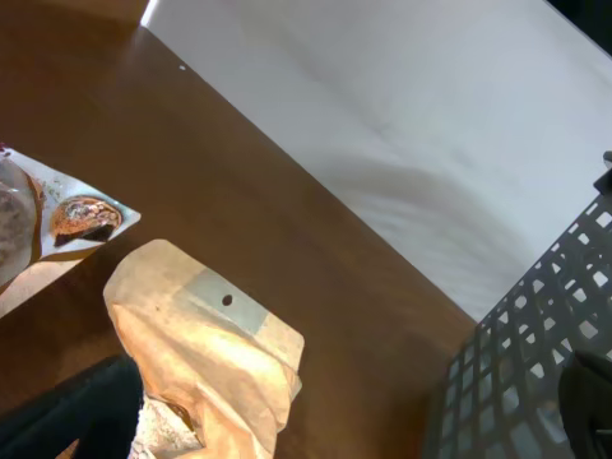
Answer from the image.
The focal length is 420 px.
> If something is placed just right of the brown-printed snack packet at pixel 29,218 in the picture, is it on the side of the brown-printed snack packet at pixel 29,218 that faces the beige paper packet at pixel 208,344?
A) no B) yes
B
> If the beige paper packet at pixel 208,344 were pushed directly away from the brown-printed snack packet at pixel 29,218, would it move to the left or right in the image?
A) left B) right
B
